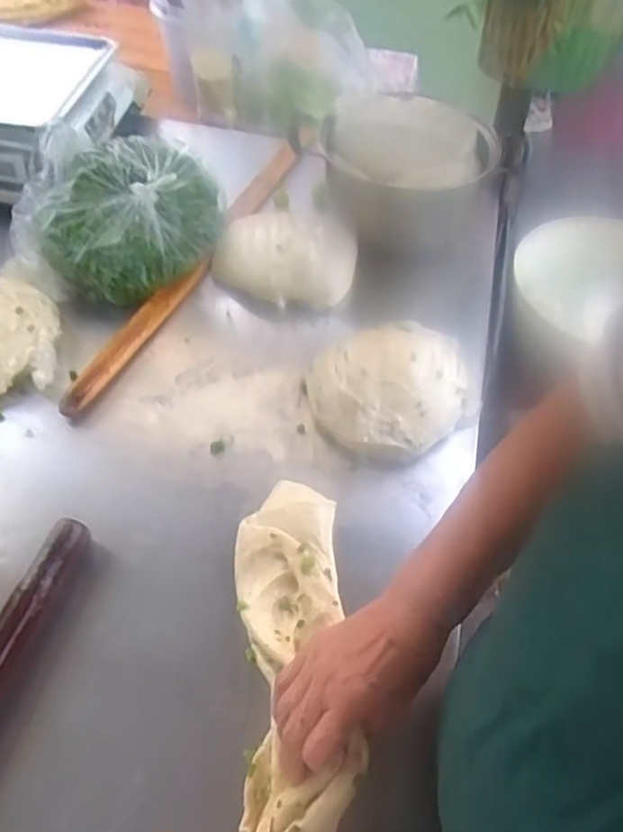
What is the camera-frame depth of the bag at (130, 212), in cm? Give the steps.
Edges: (12, 222), (224, 222)
Actual size parallel to the image plane ≈ 27.0 cm
Size in pixels = 224 - 12 = 212 px
Focal length ≈ 610 px
Depth = focal length · actual size / size in pixels = 610 · 27.0 / 212 = 77.7 cm
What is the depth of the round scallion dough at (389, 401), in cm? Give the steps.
Edges: (305, 392), (472, 392)
Actual size parallel to the image plane ≈ 18.1 cm
Size in pixels = 472 - 305 = 167 px
Depth = focal length · actual size / size in pixels = 610 · 18.1 / 167 = 66.1 cm
